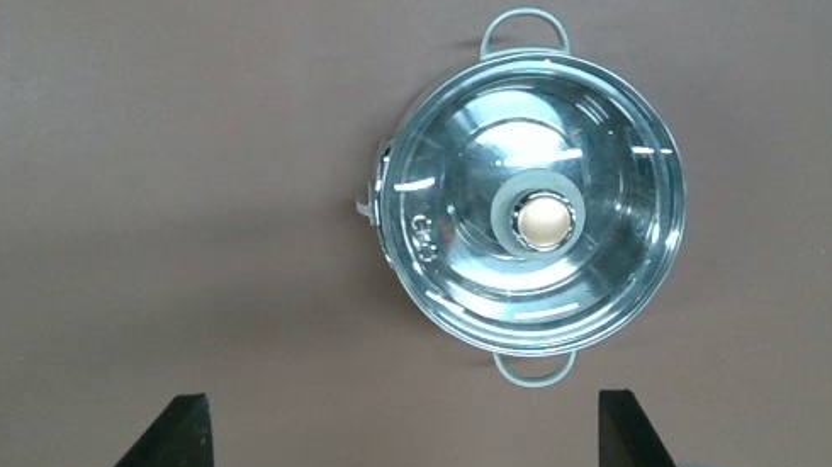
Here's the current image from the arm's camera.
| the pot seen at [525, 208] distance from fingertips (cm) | 32 |
